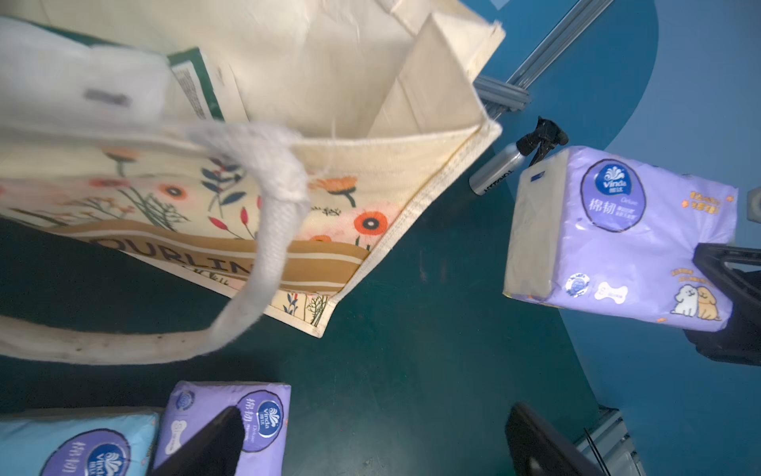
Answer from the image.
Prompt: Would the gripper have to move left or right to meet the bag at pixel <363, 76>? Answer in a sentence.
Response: To line up with the bag at pixel <363, 76>, the gripper must shift left.

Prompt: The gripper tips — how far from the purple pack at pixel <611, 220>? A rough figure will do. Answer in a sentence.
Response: The purple pack at pixel <611, 220> lies roughly 7 in from the fingertips.

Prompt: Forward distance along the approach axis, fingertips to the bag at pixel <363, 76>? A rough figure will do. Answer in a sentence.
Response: Counting only the direction the gripper points, the bag at pixel <363, 76> is ahead of the jaw tips by 8 in.

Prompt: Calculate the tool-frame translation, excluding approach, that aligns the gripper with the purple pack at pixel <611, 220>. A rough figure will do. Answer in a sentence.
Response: To center the purple pack at pixel <611, 220> on the tool axis, the gripper moves 6 in to the right and 1 in up.

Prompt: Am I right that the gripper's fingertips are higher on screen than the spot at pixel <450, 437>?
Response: Yes.

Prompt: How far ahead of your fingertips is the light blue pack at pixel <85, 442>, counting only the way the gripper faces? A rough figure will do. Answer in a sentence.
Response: Only counting the approach direction, the light blue pack at pixel <85, 442> is forward of the fingertip plane by 2 in.

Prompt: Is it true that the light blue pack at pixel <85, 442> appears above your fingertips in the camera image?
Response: No.

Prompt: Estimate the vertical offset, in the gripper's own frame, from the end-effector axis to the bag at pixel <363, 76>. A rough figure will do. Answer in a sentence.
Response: The gripper's vertical error to the bag at pixel <363, 76>, expressed in its own frame, is 4 in up.

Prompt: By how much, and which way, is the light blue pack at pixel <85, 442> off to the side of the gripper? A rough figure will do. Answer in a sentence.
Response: Measured sideways from the fingers, the position of the light blue pack at pixel <85, 442> is 8 in to the left.

